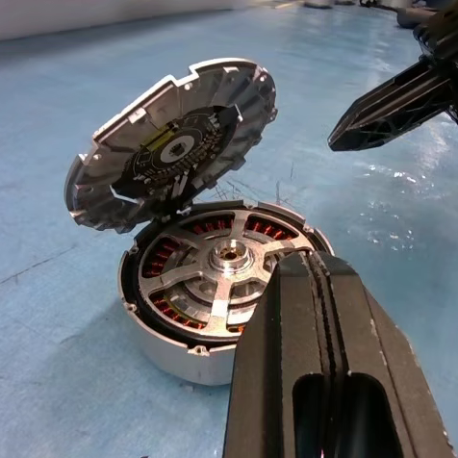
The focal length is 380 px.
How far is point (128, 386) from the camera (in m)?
0.16
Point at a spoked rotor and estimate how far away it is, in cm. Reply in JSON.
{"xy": [225, 273], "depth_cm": 16.6}
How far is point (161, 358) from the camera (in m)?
0.15
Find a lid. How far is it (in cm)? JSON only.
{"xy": [175, 144], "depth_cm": 15.1}
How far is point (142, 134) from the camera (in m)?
0.13
